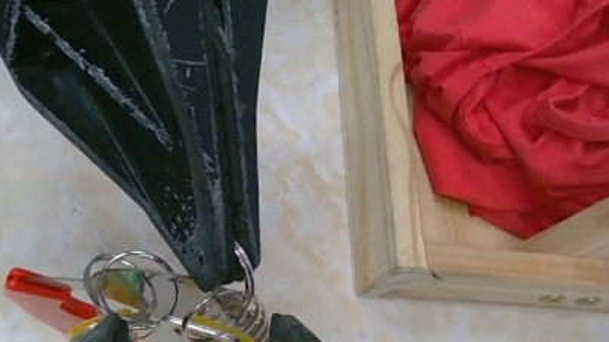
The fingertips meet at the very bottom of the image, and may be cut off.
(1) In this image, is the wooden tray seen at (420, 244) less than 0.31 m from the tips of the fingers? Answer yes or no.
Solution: Yes
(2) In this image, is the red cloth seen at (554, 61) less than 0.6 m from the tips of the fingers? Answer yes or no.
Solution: Yes
